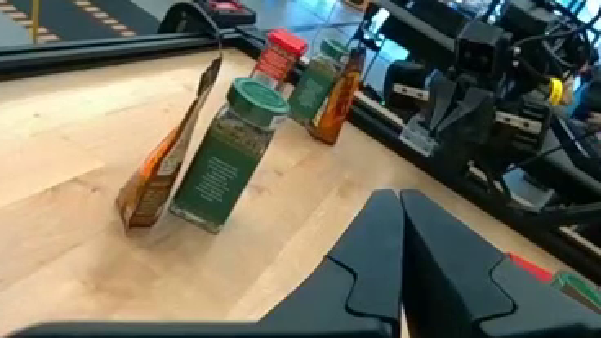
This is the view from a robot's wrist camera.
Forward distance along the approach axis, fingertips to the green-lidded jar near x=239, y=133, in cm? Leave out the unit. 24.7
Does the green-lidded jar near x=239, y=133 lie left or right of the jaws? left
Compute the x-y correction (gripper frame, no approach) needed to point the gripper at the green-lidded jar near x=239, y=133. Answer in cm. left: 8.3, down: 7.2
